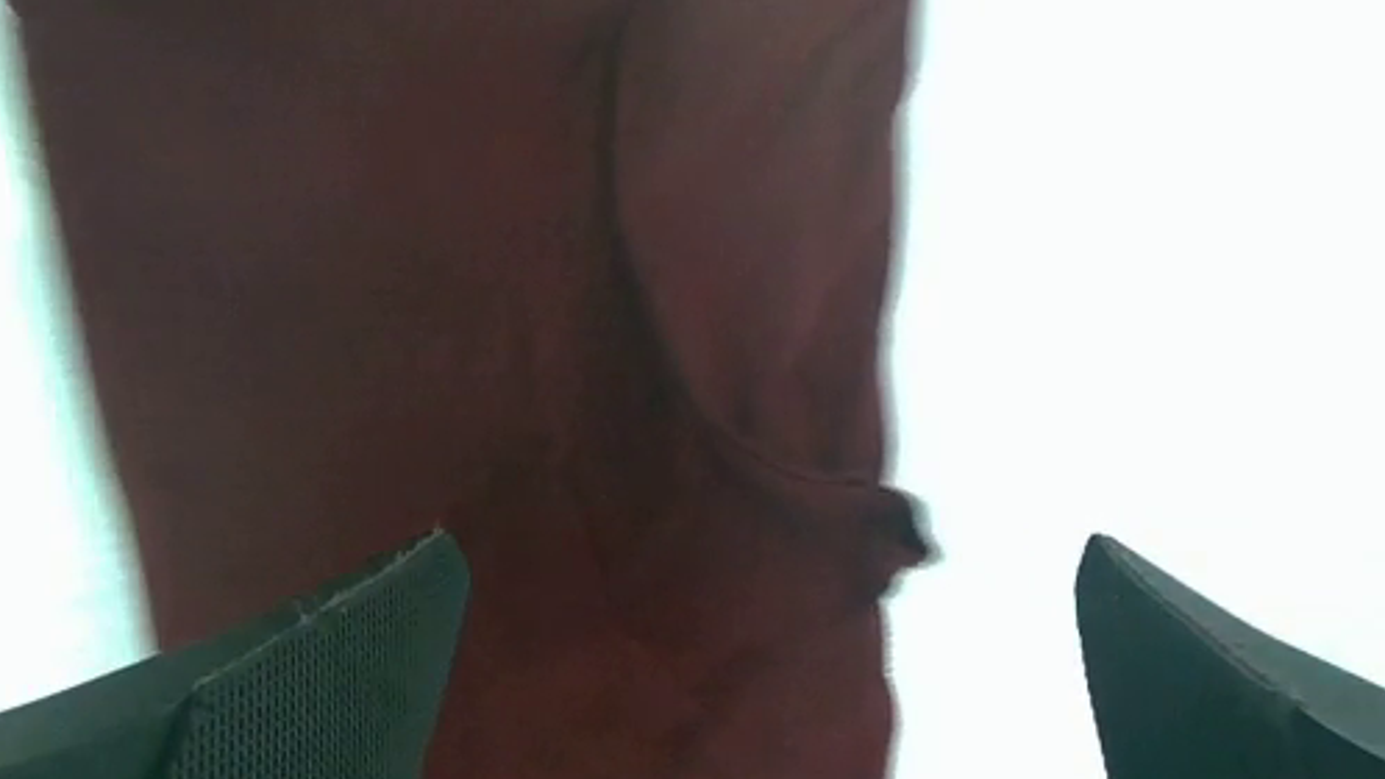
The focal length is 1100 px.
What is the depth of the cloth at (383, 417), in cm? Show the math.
Real size: about 19.7 cm
Edge pixels: (102, 415), (884, 422)
Apparent size = sqrt((884 - 102)^2 + (422 - 415)^2) = 782 px
Depth = focal length * real size / apparent size = 1100 * 19.7 / 782 = 27.7 cm
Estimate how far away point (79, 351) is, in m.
0.217
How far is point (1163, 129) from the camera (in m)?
0.381
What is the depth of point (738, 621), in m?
0.304
